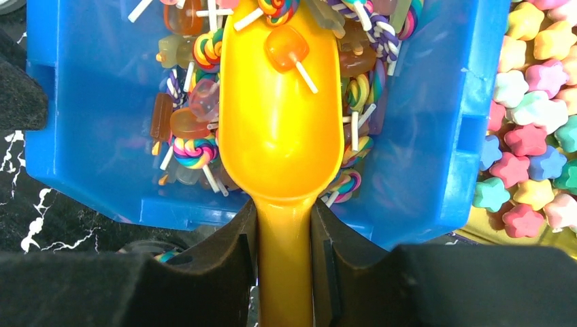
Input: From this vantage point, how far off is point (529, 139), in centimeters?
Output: 18.9 cm
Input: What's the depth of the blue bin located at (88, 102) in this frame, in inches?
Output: 4.3 in
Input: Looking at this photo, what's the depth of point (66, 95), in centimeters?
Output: 9.9 cm
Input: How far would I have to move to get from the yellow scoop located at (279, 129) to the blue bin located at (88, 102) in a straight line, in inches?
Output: 3.3 in
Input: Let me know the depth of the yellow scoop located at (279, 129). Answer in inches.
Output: 6.1 in
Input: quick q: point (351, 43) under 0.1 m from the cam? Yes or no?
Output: no
